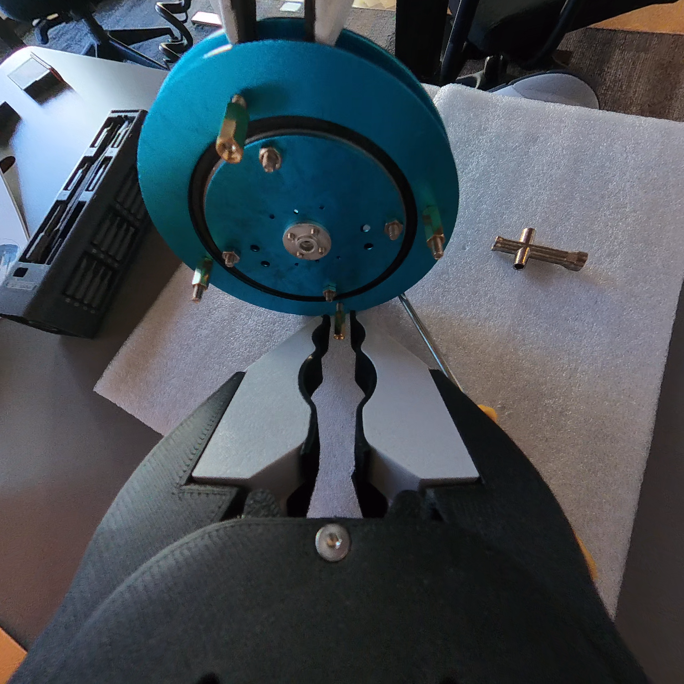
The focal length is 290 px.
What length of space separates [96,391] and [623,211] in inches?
13.24

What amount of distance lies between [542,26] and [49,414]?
108.3cm

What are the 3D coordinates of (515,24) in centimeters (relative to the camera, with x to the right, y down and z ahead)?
(38.9, -71.1, 64.3)

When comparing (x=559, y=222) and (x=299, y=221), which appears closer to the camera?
(x=299, y=221)

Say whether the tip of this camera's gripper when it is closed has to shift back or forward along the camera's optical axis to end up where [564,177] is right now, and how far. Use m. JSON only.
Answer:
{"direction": "forward", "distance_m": 0.027}

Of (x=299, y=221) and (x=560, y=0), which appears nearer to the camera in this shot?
(x=299, y=221)

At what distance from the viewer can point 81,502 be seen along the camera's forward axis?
161mm

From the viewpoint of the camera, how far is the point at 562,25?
601 millimetres

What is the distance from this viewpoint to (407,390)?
0.285 feet

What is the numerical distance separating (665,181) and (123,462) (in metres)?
0.35

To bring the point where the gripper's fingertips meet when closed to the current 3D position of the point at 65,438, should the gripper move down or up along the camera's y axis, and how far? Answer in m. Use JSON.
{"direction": "down", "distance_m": 0.073}

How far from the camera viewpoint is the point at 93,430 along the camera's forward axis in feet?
0.57

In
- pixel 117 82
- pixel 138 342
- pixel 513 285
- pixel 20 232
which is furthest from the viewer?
pixel 117 82

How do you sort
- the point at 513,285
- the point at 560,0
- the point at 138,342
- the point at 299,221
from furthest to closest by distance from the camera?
1. the point at 560,0
2. the point at 138,342
3. the point at 513,285
4. the point at 299,221

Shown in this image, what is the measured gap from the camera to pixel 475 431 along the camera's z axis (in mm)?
74

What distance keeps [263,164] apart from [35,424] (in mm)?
223

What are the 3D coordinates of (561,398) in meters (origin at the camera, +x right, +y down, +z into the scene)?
(0.107, 0.028, 0.140)

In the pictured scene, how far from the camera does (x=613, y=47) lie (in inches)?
46.20

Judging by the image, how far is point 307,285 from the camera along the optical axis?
13.0 centimetres

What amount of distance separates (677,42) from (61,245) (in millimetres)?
2106

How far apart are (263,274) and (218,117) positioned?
0.06 metres

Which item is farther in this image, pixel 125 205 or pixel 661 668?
pixel 125 205

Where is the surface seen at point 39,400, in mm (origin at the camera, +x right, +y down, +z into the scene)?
(-198, 38, 187)

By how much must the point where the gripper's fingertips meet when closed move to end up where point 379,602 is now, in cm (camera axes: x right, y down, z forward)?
(0.6, 5.4, -10.9)

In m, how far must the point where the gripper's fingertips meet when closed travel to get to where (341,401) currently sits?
0.05

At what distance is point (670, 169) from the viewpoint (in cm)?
17.0

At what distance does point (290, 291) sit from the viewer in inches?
5.25
